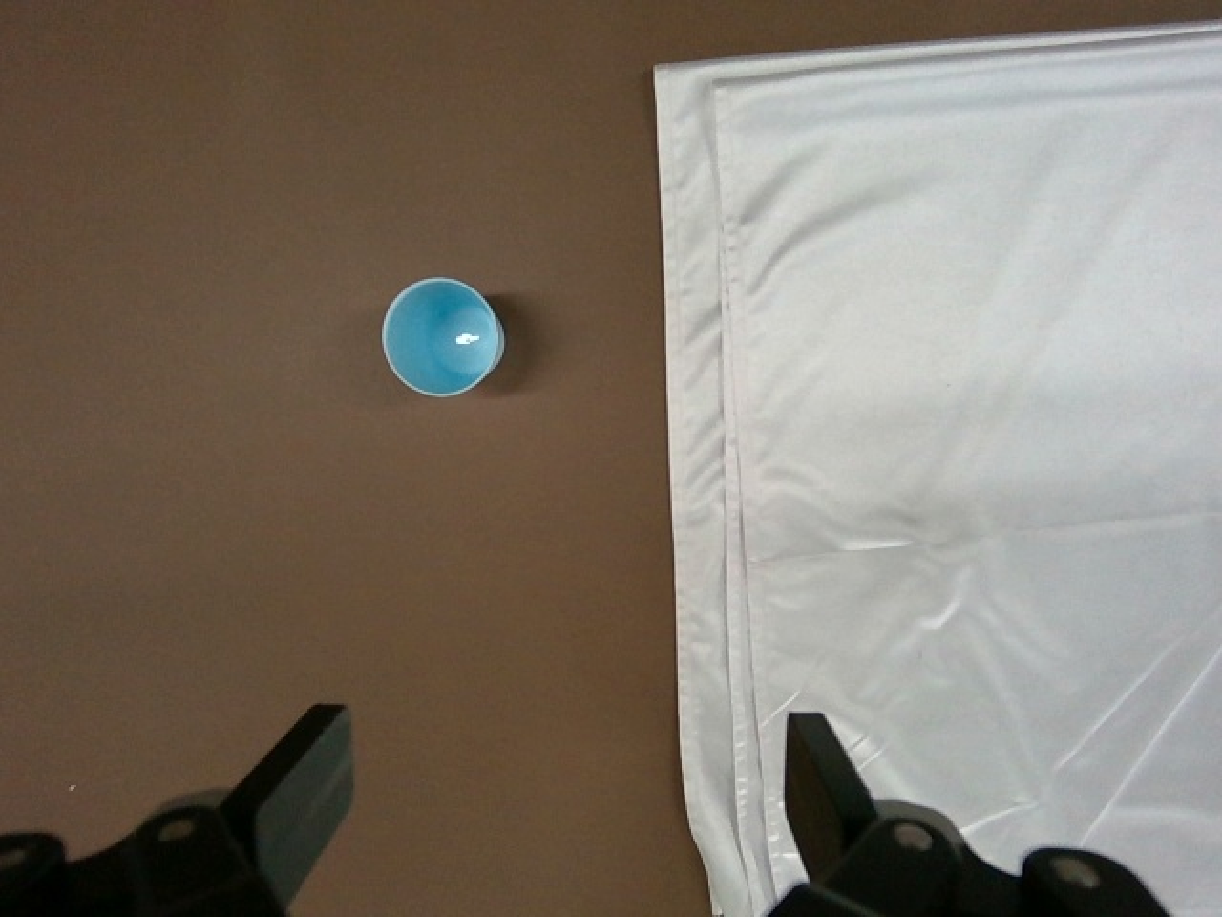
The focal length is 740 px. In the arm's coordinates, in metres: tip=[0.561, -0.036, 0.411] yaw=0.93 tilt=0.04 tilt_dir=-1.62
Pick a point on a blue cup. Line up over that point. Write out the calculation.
Blue cup: pixel (443, 339)
Spot straight below the gripper: (621, 488)
Gap right in the picture ≈ -0.132 m
Gap up in the picture ≈ 0.117 m
Picture right, in the arm's axes = (cos(yaw), sin(yaw)) = (cos(0.93), sin(0.93)) = (0.598, 0.802)
Picture up, in the arm's axes = (-sin(yaw), cos(yaw)) = (-0.802, 0.598)
Move = gap right * picture right + gap up * picture up = -0.132 * (0.598, 0.802) + 0.117 * (-0.802, 0.598) = (-0.173, -0.036) m
New position = tip + move = (0.561, -0.036) + (-0.173, -0.036) = (0.388, -0.072) m
Distance to move = sqrt((-0.173)^2 + (-0.036)^2) = 0.177 m
Lined up to begin with (within 0.02 m)? 0.177 >= 0.02, so no
